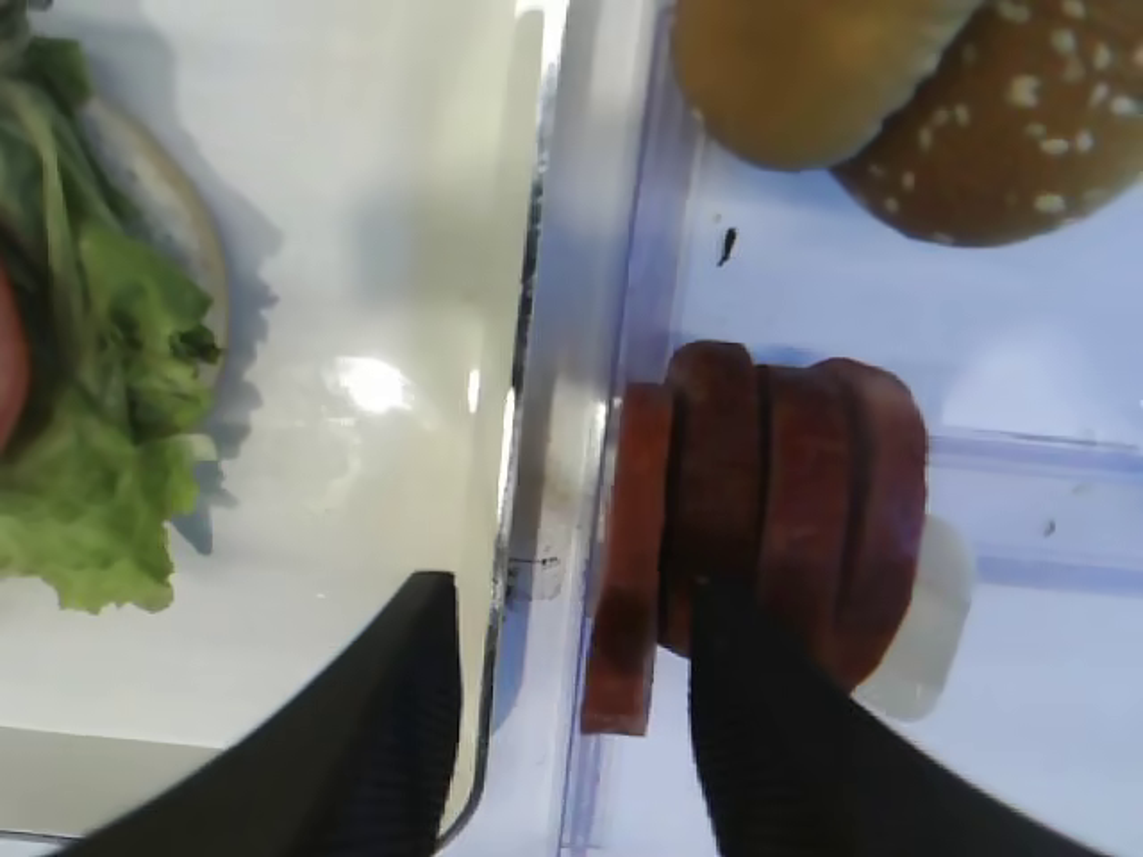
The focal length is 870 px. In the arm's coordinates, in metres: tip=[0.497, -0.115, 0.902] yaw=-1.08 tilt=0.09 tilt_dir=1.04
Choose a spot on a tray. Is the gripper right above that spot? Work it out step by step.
Tray: pixel (411, 518)
Where the gripper would land: (589, 437)
Error right in the picture: about -0.041 m
Error up in the picture: about -0.020 m
Picture right, in the arm's axes = (cos(yaw), sin(yaw)) = (cos(-1.08), sin(-1.08)) = (0.471, -0.882)
Picture up, in the arm's axes = (-sin(yaw), cos(yaw)) = (0.882, 0.471)
Move = error right * picture right + error up * picture up = -0.041 * (0.471, -0.882) + (-0.020) * (0.882, 0.471) = (-0.037, 0.027) m
Target = tip + move = (0.497, -0.115) + (-0.037, 0.027) = (0.460, -0.088) m
Distance to move = sqrt((-0.037)^2 + 0.027^2) = 0.046 m
Lined up (within 0.02 m)? 0.046 >= 0.02, so no
